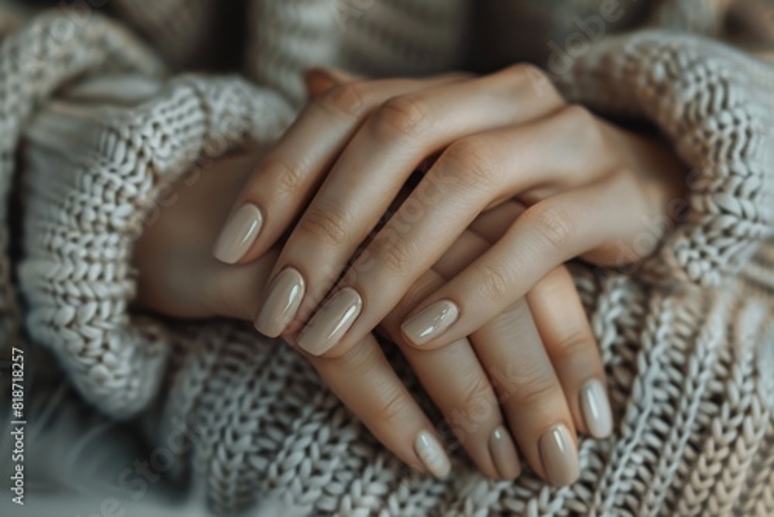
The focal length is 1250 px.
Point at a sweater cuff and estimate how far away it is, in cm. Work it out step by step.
Pixel: (112, 212)
Endpoints: (68, 373), (161, 82)
Span in the image = √((161 - 68)² + (373 - 82)²) = 305 px
Actual span ≈ 8.8 cm
Distance from the camera = focal length · actual span / span in the image = 1250 · 8.8 / 305 = 36.1 cm
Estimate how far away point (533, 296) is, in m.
0.341
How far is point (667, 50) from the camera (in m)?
0.373
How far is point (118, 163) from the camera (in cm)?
35.1
